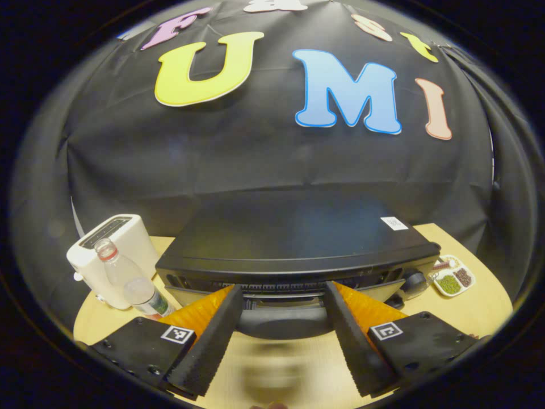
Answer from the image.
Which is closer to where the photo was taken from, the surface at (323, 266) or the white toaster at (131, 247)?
Should be the surface at (323, 266).
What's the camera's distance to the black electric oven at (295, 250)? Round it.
It's about 19 cm away.
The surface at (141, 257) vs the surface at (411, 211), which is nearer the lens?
The nearer one is the surface at (141, 257).
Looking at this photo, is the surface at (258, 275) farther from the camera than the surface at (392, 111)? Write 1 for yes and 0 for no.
0
